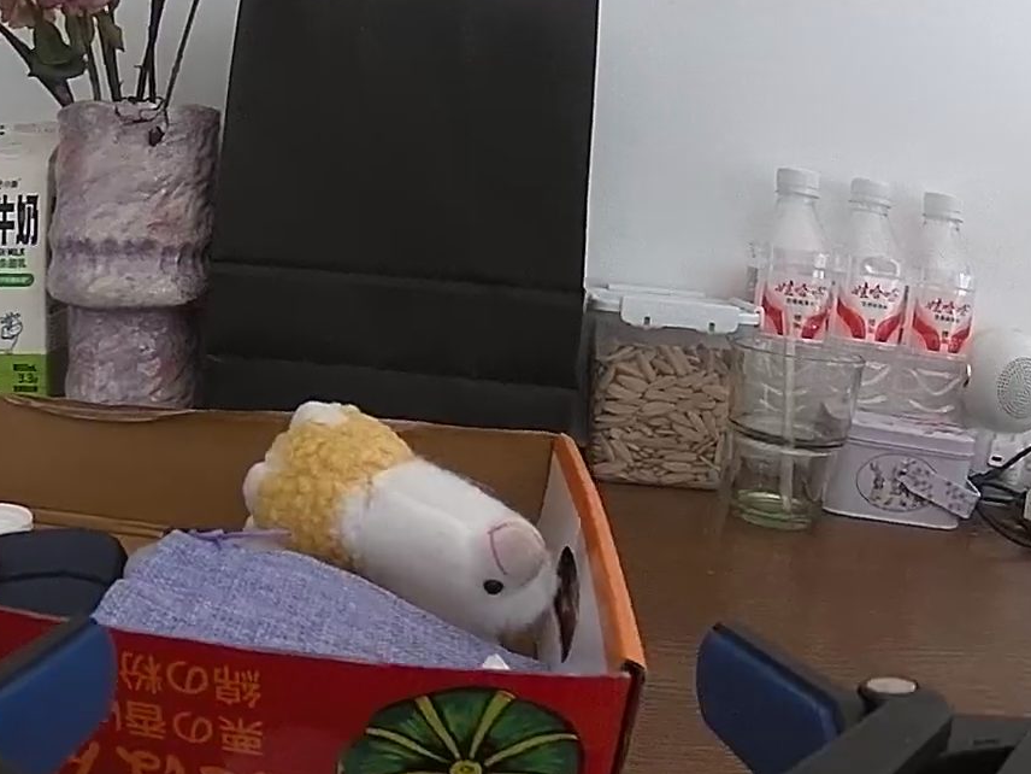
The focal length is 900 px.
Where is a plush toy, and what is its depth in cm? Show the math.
Location: (349, 493)
Edge pixels: (271, 447), (548, 607)
Size in the image = sqrt((548 - 271)^2 + (607 - 447)^2) = 320 px
Actual size: about 11.8 cm
Depth = focal length * actual size / size in the image = 900 * 11.8 / 320 = 33.2 cm
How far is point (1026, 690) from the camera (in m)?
0.312
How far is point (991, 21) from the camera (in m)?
0.569
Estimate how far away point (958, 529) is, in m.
0.520
